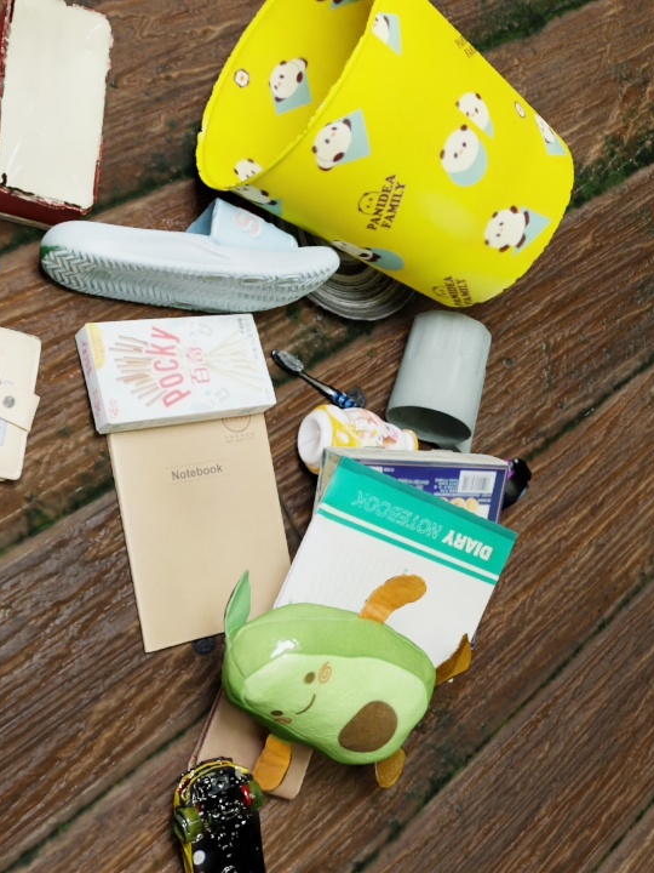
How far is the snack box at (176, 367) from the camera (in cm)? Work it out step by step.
Edge pixels: (84, 380), (264, 356)
True size parallel to the image plane ≈ 15.0 cm
Apparent size = √((264 − 84)² + (380 − 356)²) = 182 px
Focal length ≈ 1110 px
Distance from the camera = focal length × true size ÷ apparent size = 1110 × 15.0 ÷ 182 = 91.5 cm
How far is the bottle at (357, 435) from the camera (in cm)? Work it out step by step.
Edge pixels: (299, 458), (412, 431)
True size parallel to the image plane ≈ 10.5 cm
Apparent size = √((412 − 299)² + (458 − 431)²) = 116 px
Distance from the camera = focal length × true size ÷ apparent size = 1110 × 10.5 ÷ 116 = 100.5 cm
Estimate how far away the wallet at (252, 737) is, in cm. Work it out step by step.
Edge pixels: (204, 725), (306, 770)
True size parallel to the image plane ≈ 9.3 cm
Apparent size = √((306 − 204)² + (770 − 725)²) = 111 px
Distance from the camera = focal length × true size ÷ apparent size = 1110 × 9.3 ÷ 111 = 93.0 cm
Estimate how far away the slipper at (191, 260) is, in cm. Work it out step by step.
Edge pixels: (40, 256), (338, 256)
True size parallel to the image plane ≈ 24.5 cm
Apparent size = 338 − 40 = 298 px
Distance from the camera = focal length × true size ÷ apparent size = 1110 × 24.5 ÷ 298 = 91.3 cm
